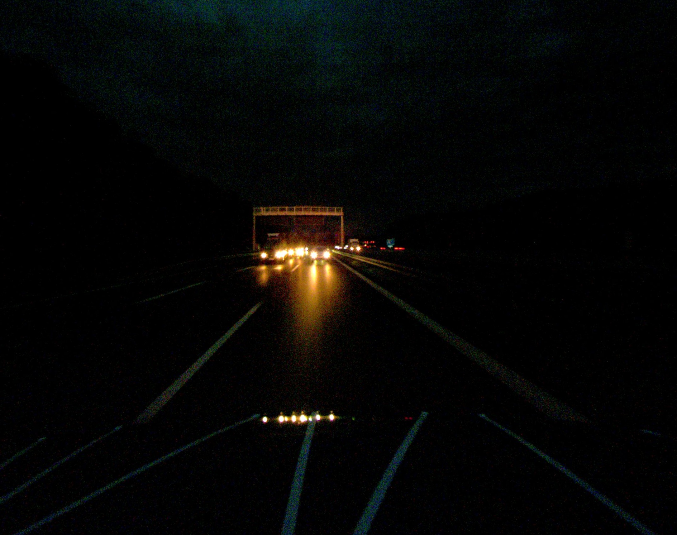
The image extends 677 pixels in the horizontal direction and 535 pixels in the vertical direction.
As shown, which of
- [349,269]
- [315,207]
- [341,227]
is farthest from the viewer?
[341,227]

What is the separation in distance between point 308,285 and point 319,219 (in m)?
48.2

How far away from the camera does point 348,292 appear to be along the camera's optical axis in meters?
11.4

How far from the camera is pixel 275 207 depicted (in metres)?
60.2

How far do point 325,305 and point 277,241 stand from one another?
2306cm

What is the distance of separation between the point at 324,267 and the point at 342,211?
3814 centimetres

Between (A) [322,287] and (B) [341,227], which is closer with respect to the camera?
(A) [322,287]

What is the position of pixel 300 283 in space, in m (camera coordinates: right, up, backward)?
(-1.67, -0.71, -14.54)

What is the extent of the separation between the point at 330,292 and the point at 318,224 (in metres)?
53.3

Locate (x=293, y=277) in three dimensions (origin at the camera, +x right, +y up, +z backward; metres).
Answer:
(-2.32, -0.55, -16.82)

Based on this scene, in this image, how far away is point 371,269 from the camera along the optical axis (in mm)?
19046

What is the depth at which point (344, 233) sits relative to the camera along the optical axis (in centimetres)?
6014

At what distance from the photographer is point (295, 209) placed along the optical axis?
59423mm

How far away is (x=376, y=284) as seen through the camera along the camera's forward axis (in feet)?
44.4

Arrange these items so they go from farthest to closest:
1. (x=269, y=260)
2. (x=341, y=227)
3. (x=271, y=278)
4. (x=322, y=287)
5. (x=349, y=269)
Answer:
(x=341, y=227) > (x=269, y=260) > (x=349, y=269) > (x=271, y=278) > (x=322, y=287)

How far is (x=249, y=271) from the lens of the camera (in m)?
21.9

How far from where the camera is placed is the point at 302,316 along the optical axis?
7.75 m

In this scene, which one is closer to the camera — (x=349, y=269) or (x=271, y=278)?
(x=271, y=278)

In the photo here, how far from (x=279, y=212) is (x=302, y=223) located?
4.83m

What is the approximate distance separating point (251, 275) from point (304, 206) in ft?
139

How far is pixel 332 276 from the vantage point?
17.0m

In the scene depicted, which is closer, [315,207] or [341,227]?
[315,207]

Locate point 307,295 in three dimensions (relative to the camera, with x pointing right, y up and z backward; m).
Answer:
(-1.04, -0.94, -10.96)
